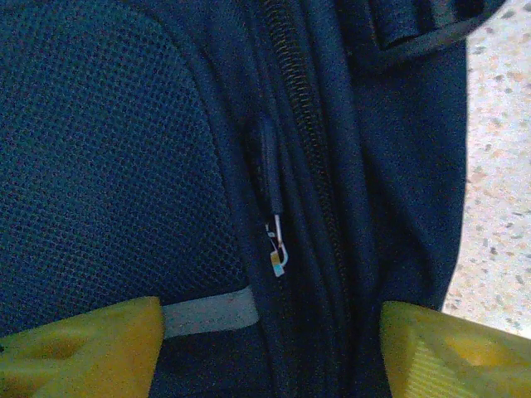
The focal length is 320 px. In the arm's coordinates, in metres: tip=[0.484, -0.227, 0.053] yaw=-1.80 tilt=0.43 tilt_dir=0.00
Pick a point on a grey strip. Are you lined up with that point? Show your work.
Grey strip: at (229, 311)
Where the gripper would land: (269, 317)
Offset right in the image ≈ -0.010 m
Offset up in the image ≈ 0.005 m
Image right, in the arm's axes = (cos(yaw), sin(yaw)) = (cos(-1.80), sin(-1.80)) = (-0.227, -0.974)
Image up, in the arm's axes = (-sin(yaw), cos(yaw)) = (0.974, -0.227)
Move = offset right × image right + offset up × image up = -0.010 × (-0.227, -0.974) + 0.005 × (0.974, -0.227) = (0.007, 0.009) m
Target = tip + move = (0.484, -0.227) + (0.007, 0.009) = (0.491, -0.218) m
Distance to move = √(0.007² + 0.009²) = 0.011 m
Lined up (within 0.02 m)? 0.011 < 0.02, so yes
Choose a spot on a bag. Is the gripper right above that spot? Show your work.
Bag: at (247, 163)
Where the gripper would land: (269, 317)
Offset right in the image ≈ -0.006 m
Offset up in the image ≈ 0.044 m
Image right, in the arm's axes = (cos(yaw), sin(yaw)) = (cos(-1.80), sin(-1.80)) = (-0.227, -0.974)
Image up, in the arm's axes = (-sin(yaw), cos(yaw)) = (0.974, -0.227)
Move = offset right × image right + offset up × image up = -0.006 × (-0.227, -0.974) + 0.044 × (0.974, -0.227) = (0.044, -0.004) m
Target = tip + move = (0.484, -0.227) + (0.044, -0.004) = (0.528, -0.231) m
Distance to move = √(0.044² + (-0.004)²) = 0.044 m
Lined up (within 0.02 m)? 0.044 ≥ 0.02, so no
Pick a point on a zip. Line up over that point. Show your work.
Zip: at (310, 128)
Where the gripper would land: (269, 317)
Offset right in the image ≈ 0.012 m
Offset up in the image ≈ 0.055 m
Image right, in the arm's axes = (cos(yaw), sin(yaw)) = (cos(-1.80), sin(-1.80)) = (-0.227, -0.974)
Image up, in the arm's axes = (-sin(yaw), cos(yaw)) = (0.974, -0.227)
Move = offset right × image right + offset up × image up = 0.012 × (-0.227, -0.974) + 0.055 × (0.974, -0.227) = (0.051, -0.024) m
Target = tip + move = (0.484, -0.227) + (0.051, -0.024) = (0.535, -0.251) m
Distance to move = √(0.051² + (-0.024)²) = 0.056 m
Lined up before moving (within 0.02 m)? 0.056 ≥ 0.02, so no
